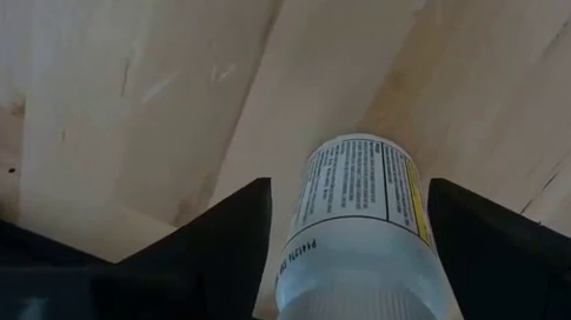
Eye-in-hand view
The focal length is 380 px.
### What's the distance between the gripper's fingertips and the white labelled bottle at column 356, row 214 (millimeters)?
About 5 mm

